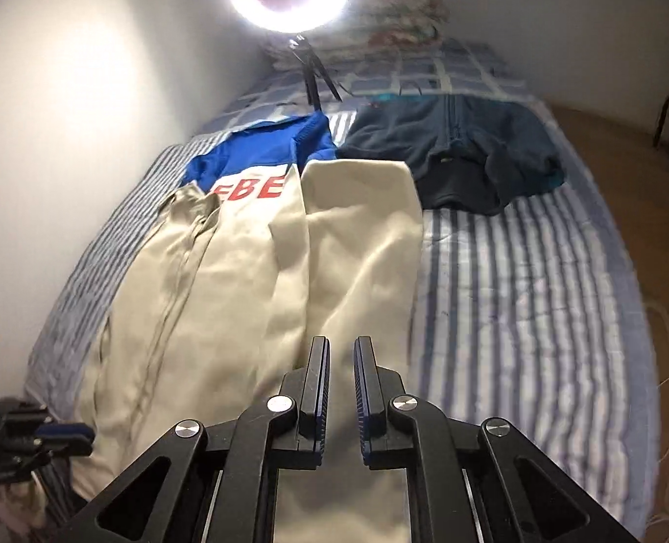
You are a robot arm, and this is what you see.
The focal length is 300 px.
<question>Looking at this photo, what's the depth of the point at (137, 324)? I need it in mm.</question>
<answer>353</answer>
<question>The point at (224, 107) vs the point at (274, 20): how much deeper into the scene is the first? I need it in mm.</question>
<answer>430</answer>
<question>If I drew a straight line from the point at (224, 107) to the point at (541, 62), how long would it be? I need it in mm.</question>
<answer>1697</answer>
